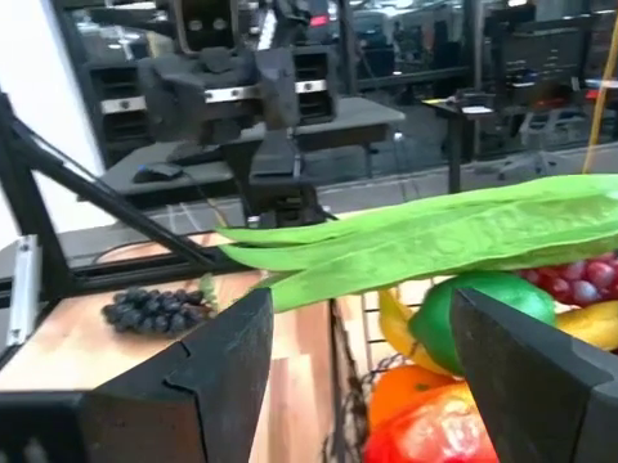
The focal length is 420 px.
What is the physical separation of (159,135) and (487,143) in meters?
3.468

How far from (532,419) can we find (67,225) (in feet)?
12.337

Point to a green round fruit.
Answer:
(519,297)

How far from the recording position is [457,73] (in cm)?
339.6

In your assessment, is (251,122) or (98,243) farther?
(98,243)

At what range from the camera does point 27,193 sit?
1.884 feet

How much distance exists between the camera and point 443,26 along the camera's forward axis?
3.295 metres

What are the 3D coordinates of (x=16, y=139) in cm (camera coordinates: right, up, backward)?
(-37.7, 11.9, -54.9)

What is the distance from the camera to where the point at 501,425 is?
8.0 centimetres

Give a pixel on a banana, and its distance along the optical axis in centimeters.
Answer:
(591,323), 25.8 centimeters

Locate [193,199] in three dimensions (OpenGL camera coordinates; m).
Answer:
(-0.262, 0.072, -0.964)

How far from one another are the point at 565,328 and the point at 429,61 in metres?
3.553

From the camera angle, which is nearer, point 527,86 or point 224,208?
point 224,208

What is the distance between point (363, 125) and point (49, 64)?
9.882 ft

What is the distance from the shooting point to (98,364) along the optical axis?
1.549 ft

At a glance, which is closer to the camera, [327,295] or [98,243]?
[327,295]

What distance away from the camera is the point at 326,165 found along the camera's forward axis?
3.566 metres

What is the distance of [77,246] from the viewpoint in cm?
302.6

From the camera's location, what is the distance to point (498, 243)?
23.7cm
